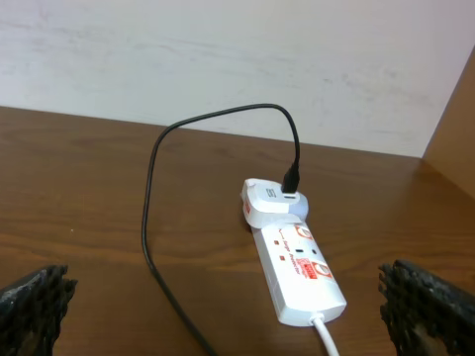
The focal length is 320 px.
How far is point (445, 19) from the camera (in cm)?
55.0
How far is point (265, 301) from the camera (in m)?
0.29
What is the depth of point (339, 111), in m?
0.62
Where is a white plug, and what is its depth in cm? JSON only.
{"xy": [308, 300], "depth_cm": 26.8}
